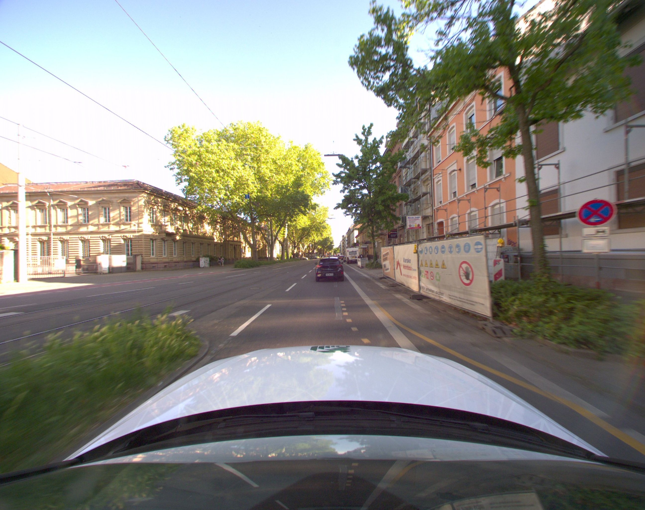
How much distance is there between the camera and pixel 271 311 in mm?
6712

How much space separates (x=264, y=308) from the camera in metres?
7.18

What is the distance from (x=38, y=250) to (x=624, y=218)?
168 ft

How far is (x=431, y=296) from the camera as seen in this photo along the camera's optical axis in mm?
7746

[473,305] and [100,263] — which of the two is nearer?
[473,305]

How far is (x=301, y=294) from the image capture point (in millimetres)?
9661

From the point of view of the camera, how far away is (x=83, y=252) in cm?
3089

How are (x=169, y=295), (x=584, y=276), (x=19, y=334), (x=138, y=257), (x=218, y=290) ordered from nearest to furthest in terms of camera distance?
(x=19, y=334) → (x=584, y=276) → (x=169, y=295) → (x=218, y=290) → (x=138, y=257)

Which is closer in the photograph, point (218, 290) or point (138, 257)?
point (218, 290)

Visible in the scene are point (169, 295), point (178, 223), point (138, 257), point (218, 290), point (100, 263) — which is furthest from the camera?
point (178, 223)

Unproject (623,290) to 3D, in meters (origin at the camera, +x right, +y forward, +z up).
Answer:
(8.81, 7.16, -1.08)

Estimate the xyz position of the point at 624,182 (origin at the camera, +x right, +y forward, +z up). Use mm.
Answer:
(7764, 6297, 1833)

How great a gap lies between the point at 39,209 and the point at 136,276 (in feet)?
66.7

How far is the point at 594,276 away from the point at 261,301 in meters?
11.3

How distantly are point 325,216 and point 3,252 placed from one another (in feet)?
206

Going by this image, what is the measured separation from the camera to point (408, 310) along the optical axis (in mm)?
6589

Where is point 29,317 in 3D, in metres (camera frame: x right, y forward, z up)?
(-8.59, 6.97, -1.83)

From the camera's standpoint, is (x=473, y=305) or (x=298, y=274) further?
(x=298, y=274)

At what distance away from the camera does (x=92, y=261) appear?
30.4 metres

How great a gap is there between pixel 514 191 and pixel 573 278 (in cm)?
473

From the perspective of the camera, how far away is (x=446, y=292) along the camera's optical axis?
681 cm

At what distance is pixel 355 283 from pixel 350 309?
6179 mm

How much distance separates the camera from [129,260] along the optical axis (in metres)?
30.4
